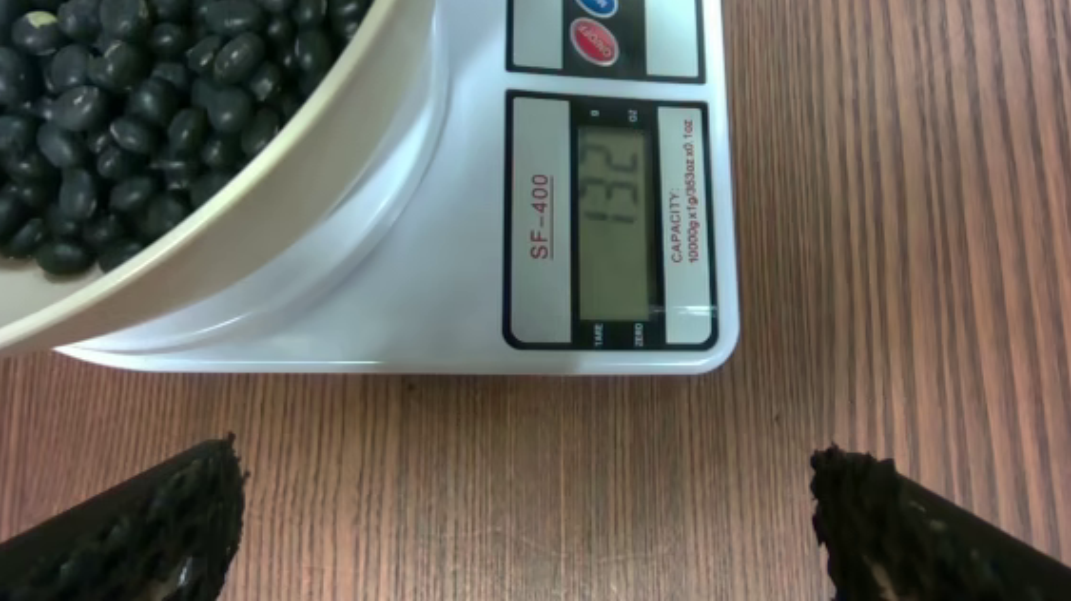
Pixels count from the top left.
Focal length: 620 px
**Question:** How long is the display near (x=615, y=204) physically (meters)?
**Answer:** 0.05 m

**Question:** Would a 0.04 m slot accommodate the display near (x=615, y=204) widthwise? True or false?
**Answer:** True

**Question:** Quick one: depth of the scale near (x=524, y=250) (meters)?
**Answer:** 0.16 m

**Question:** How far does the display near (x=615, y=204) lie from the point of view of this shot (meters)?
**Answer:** 0.16 m

